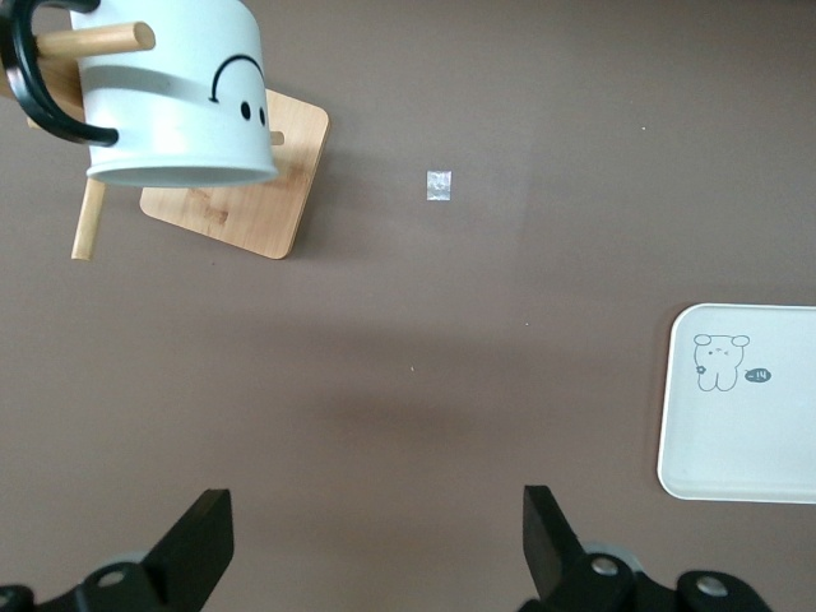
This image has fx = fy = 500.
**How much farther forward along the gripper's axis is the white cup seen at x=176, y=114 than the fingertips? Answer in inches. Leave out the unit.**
2.5

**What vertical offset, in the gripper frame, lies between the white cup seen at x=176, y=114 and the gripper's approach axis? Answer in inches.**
up by 5.7

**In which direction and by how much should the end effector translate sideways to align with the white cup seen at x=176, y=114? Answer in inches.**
left by 3.7

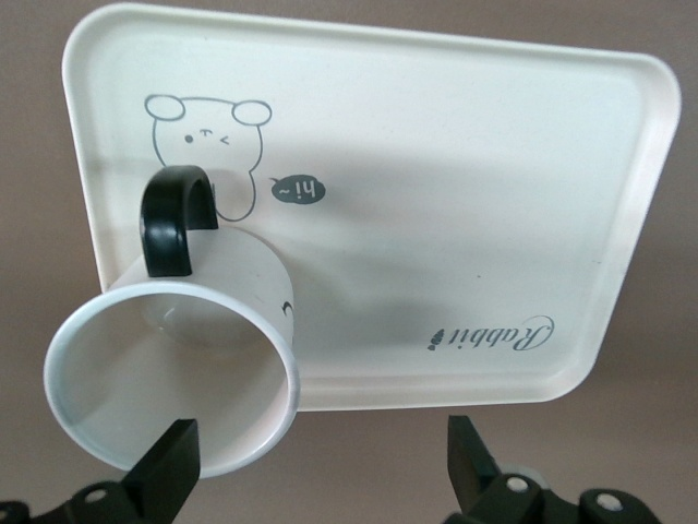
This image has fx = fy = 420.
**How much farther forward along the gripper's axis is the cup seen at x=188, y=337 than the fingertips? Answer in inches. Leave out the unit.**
3.5

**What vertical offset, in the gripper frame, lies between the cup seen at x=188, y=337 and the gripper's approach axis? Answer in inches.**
up by 0.5

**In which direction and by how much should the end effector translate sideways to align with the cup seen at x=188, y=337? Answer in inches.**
left by 3.5

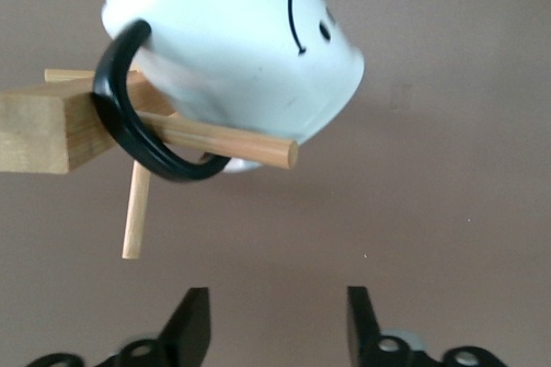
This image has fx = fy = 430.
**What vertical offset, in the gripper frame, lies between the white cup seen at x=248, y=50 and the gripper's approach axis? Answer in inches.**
up by 3.9

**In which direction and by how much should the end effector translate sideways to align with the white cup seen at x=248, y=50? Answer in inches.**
left by 0.4

